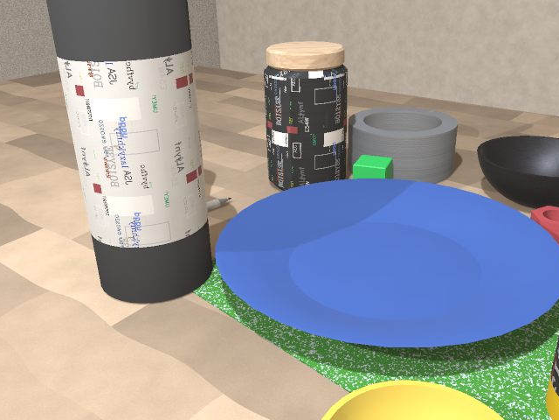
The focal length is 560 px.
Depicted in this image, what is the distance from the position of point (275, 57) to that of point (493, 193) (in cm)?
22.8

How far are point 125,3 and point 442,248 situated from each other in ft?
0.86

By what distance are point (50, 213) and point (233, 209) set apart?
15.9 cm

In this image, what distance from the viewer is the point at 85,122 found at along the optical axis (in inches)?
12.43

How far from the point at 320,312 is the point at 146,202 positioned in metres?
0.12

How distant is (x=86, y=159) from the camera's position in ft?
1.08

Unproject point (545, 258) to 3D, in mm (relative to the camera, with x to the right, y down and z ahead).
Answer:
(170, 31, 355)

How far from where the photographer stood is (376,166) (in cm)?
48.7

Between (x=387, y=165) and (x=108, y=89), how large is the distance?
265 millimetres

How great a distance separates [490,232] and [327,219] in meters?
0.12

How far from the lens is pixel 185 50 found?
320 mm

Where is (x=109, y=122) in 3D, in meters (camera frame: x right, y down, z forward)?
(-0.093, -0.048, 0.311)

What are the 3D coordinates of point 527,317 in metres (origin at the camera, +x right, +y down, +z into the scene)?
(0.132, 0.057, 0.295)

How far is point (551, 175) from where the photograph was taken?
0.51 m

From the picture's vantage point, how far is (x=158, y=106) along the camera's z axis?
12.33 inches

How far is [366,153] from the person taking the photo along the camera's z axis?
0.53 metres

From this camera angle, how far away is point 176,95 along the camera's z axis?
12.59 inches

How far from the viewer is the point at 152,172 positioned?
12.81 inches
